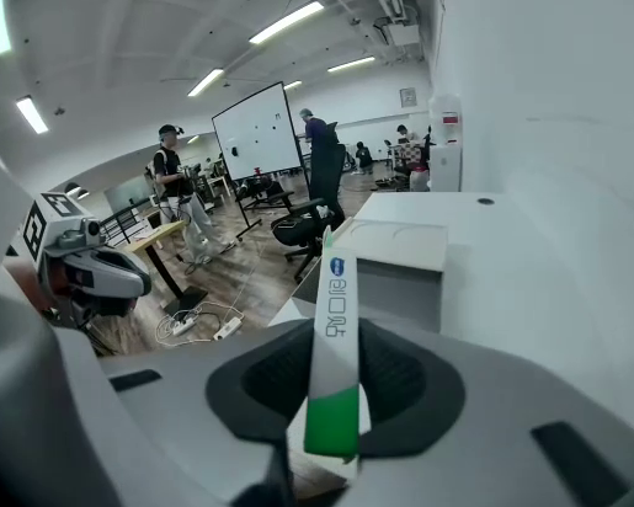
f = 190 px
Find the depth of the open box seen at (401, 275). 33.8 centimetres
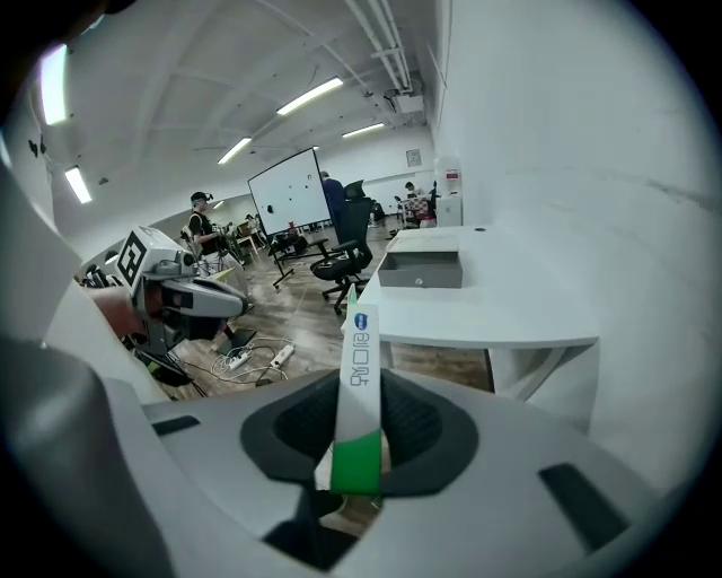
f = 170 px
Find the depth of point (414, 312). 39.3 centimetres
